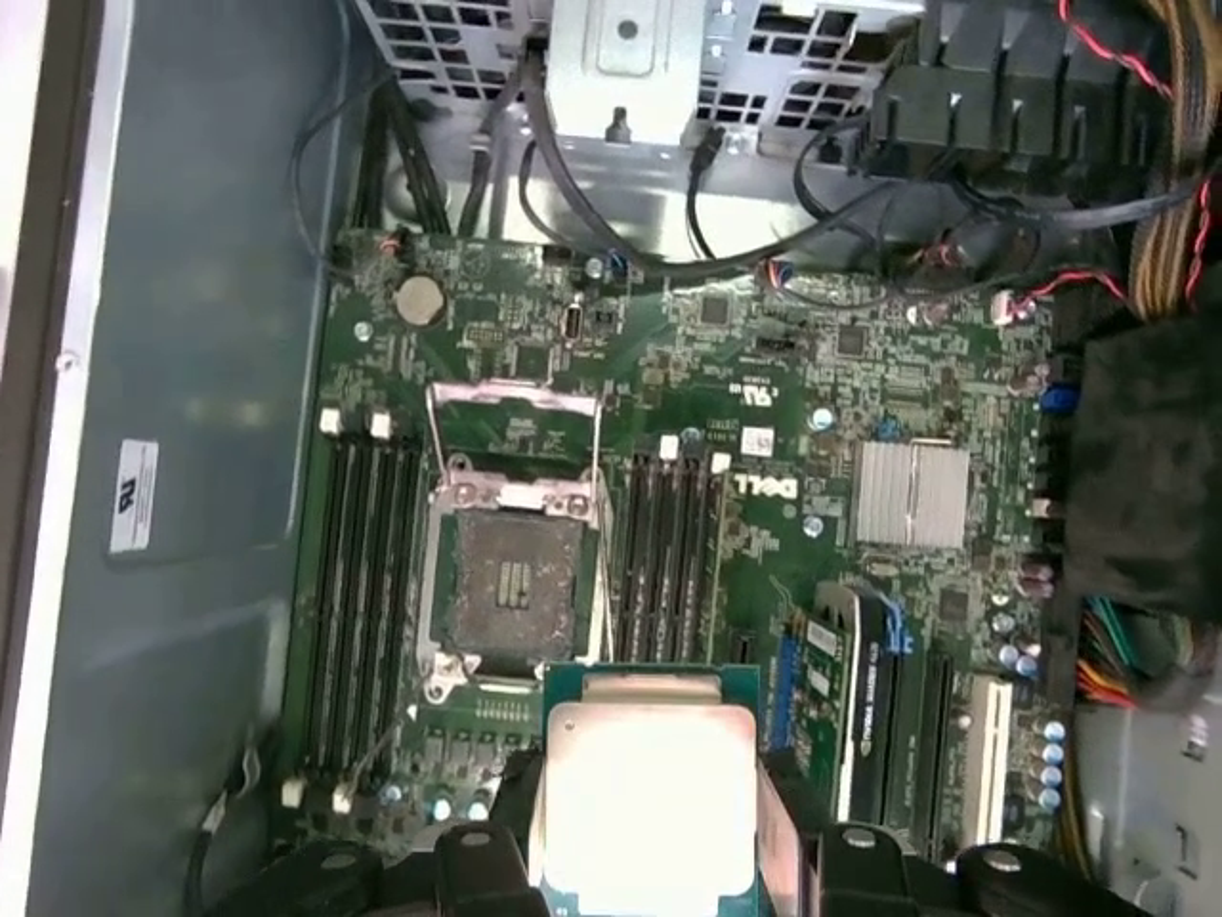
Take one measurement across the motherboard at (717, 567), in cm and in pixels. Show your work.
Physical size ≈ 30.5 cm
Opposite edges: (303, 536), (1044, 592)
Size in pixels = √((1044 - 303)² + (592 - 536)²) = 743 px
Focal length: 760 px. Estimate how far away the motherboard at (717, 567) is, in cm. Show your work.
Depth = focal length × physical size / size in pixels = 760 × 30.5 / 743 = 31.2 cm
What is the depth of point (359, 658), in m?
0.308
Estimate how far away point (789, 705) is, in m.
0.295
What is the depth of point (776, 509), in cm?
31.4
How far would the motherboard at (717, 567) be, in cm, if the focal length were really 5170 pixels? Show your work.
Depth = focal length × physical size / size in pixels = 5170 × 30.5 / 743 = 212.2 cm
